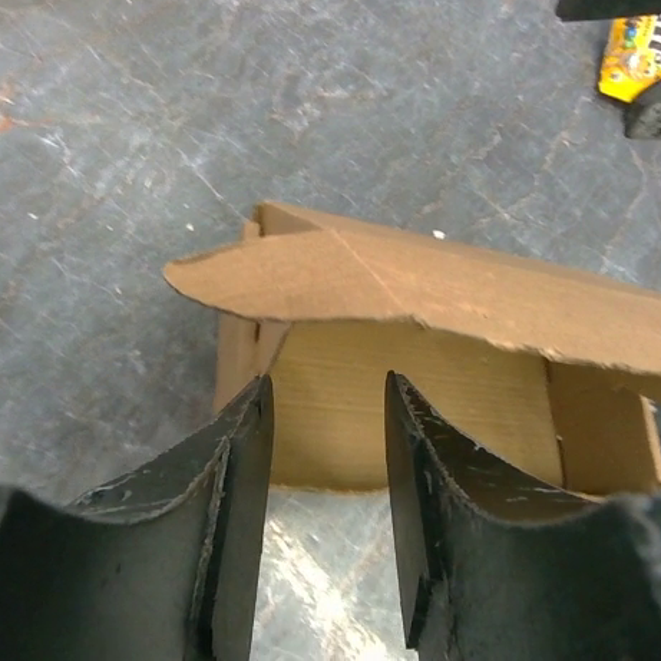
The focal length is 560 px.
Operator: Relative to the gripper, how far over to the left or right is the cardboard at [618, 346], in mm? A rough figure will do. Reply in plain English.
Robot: 62 millimetres to the right, approximately.
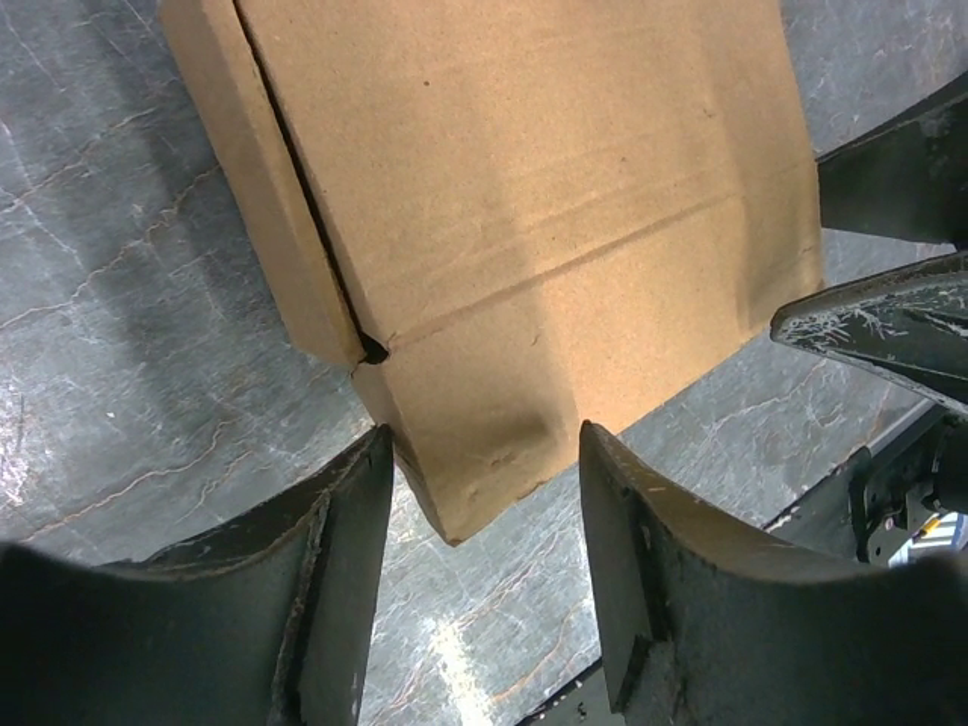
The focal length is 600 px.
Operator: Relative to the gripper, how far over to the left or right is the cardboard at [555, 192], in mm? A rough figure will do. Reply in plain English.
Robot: 18 millimetres to the right, approximately.
